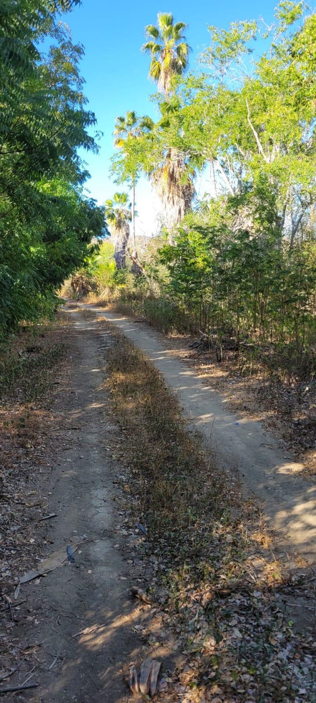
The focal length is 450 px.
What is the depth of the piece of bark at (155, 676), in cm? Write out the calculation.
Edge pixels: (157, 660), (151, 697)
True span: about 21.8 cm
Span in the image = sqrt((157 - 151)^2 + (697 - 660)^2) = 37 px
Distance from the camera = focal length * true span / span in the image = 450 * 21.8 / 37 = 265.1 cm
